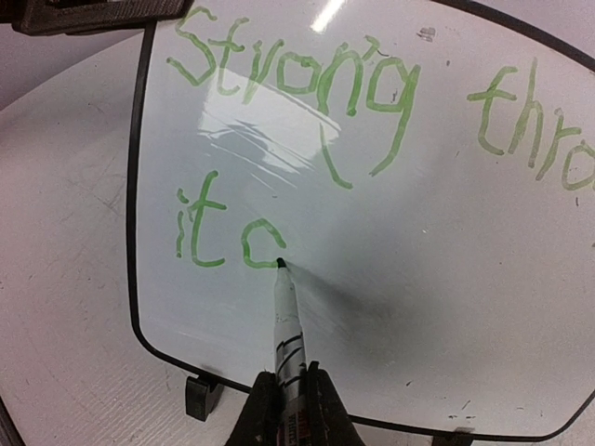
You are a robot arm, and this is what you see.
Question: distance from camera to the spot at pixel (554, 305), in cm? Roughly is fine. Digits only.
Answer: 12

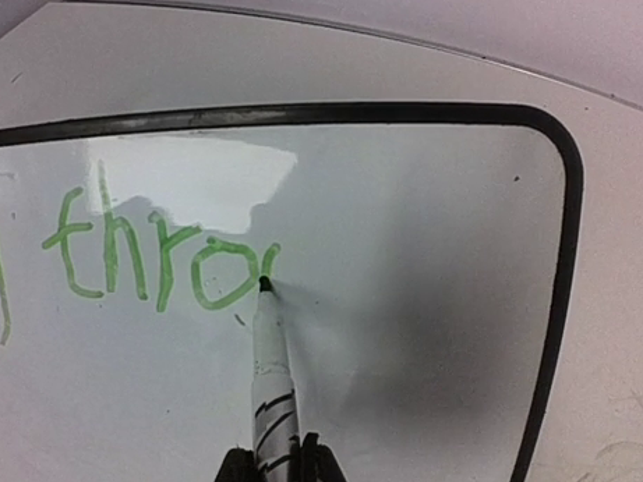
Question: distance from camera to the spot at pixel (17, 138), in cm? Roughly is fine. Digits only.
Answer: 13

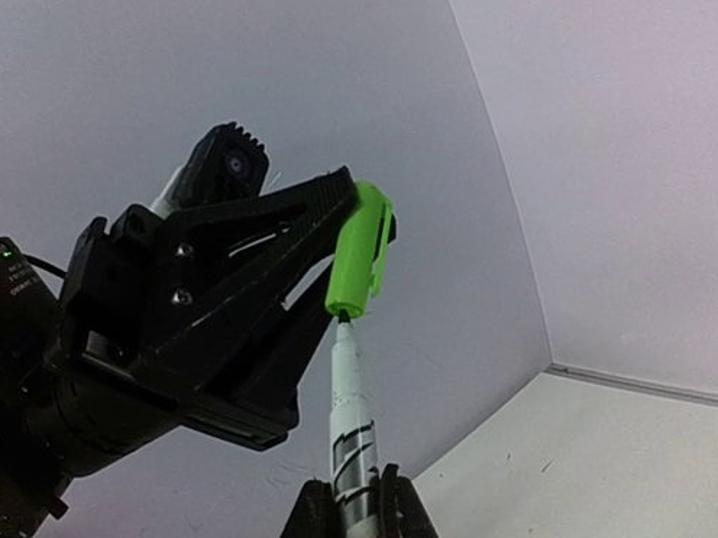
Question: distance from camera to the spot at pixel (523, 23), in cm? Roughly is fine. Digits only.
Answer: 63

